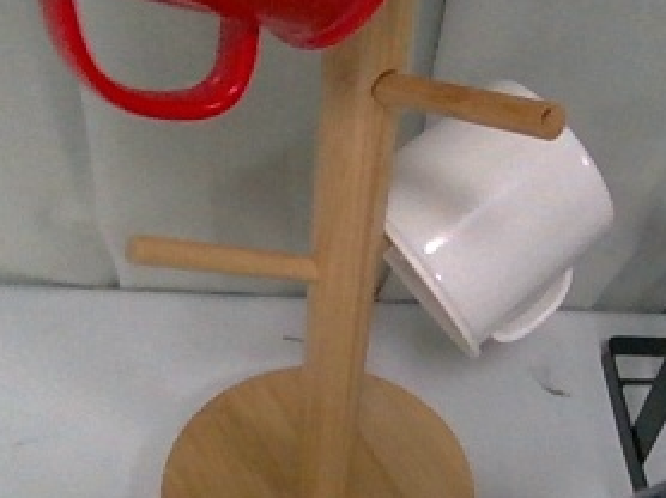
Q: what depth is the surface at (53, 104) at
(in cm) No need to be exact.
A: Estimated at 37 cm.
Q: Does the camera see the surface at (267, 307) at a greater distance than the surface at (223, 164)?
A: yes
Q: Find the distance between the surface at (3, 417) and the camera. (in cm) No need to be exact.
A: Maybe 42 cm.
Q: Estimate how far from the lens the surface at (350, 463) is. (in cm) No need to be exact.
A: It's roughly 36 cm from the lens.
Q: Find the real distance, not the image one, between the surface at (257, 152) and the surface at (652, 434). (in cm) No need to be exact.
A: Estimated: 20 cm.
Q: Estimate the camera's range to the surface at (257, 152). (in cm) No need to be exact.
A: I'd say 38 cm.
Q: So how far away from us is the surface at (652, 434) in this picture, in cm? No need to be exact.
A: Approximately 39 cm.
